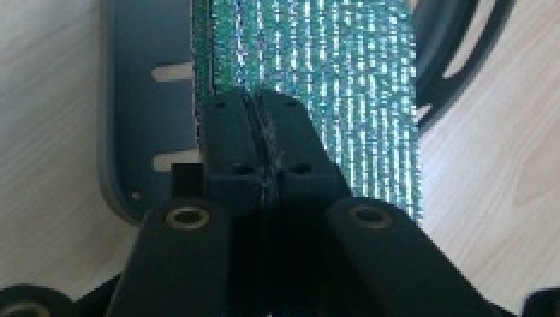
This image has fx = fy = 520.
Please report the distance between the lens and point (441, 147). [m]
0.291 m from the camera.

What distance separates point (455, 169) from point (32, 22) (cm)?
About 22.4 cm apart.

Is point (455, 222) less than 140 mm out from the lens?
No

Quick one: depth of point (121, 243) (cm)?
About 21.9 cm.

